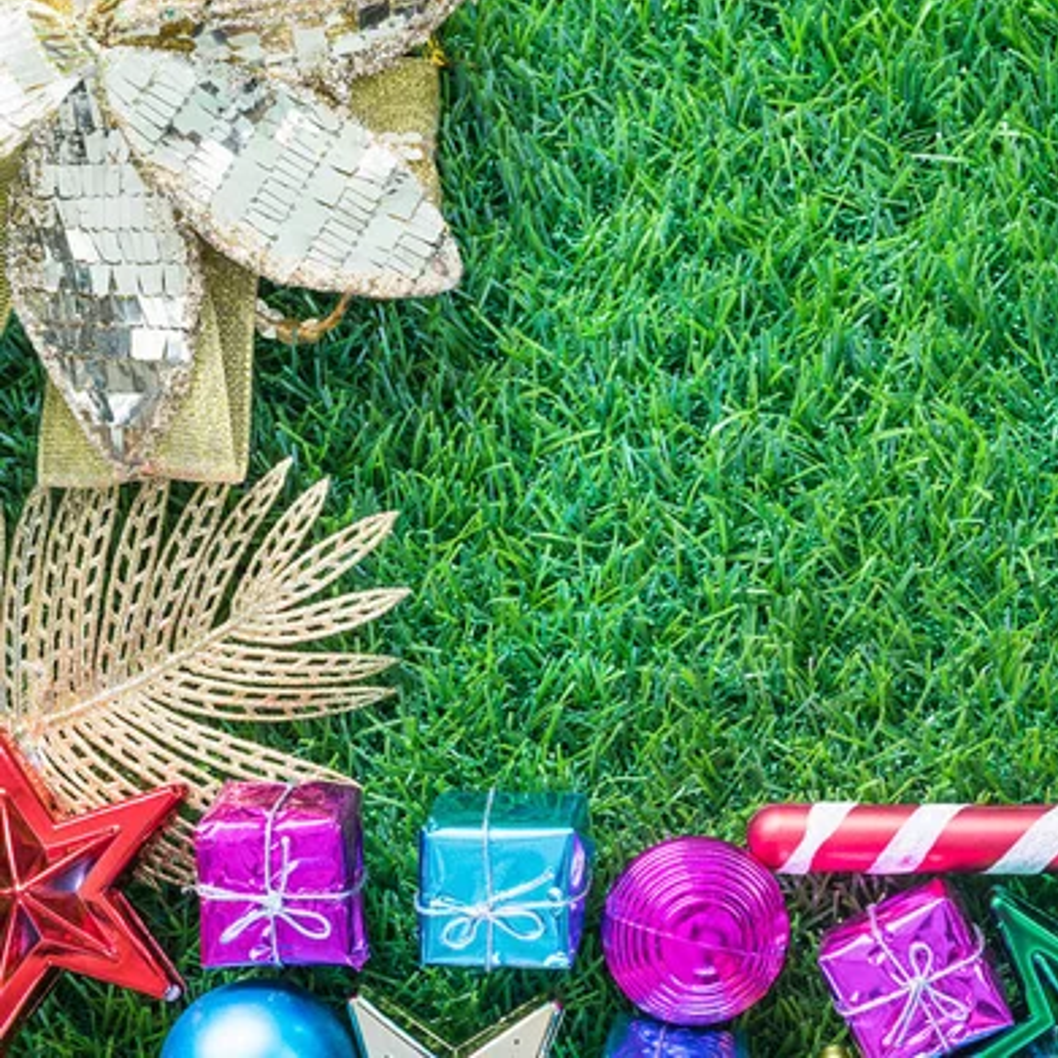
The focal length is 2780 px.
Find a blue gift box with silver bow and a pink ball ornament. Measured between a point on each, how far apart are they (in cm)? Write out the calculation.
Blue gift box with silver bow: pixel (504, 880), depth ≈ 46.6 cm
Pink ball ornament: pixel (696, 932), depth ≈ 46.2 cm
Gap in the image plane ≈ 3.3 cm
Depth gap = 46.6 − 46.2 = 0.4 cm
Distance = √(gap in the image plane² + depth gap²) = √(3.3² + 0.4²) = 3.3 cm
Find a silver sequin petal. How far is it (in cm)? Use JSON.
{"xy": [280, 177], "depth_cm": 46.7}
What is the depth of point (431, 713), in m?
0.487
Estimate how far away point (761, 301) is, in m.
0.491
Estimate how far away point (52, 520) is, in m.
0.488
